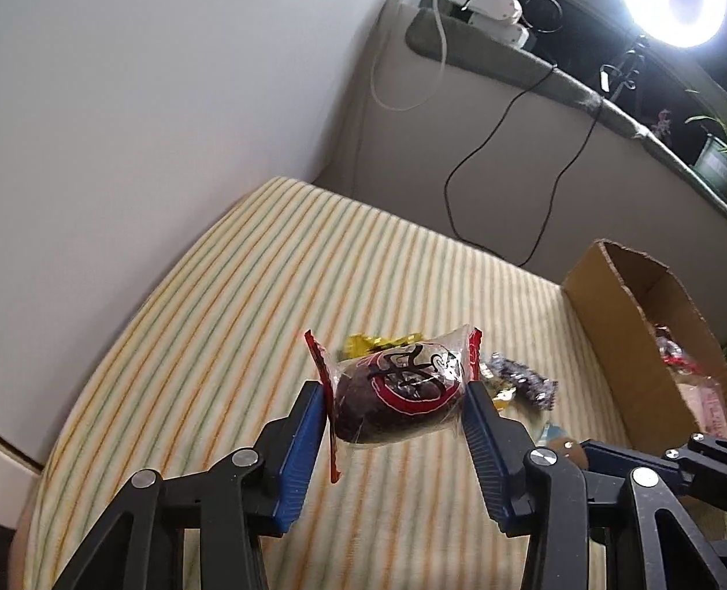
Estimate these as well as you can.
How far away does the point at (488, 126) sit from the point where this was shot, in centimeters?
roughly 50.6 centimeters
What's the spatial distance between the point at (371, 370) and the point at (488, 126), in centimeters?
roughly 52.9 centimeters
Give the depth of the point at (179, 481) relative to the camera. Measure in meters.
roughly 0.072 meters
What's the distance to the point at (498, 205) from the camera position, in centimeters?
roughly 58.9 centimeters
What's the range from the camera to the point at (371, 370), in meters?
roughly 0.116 meters
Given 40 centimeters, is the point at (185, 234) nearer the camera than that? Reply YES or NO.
YES
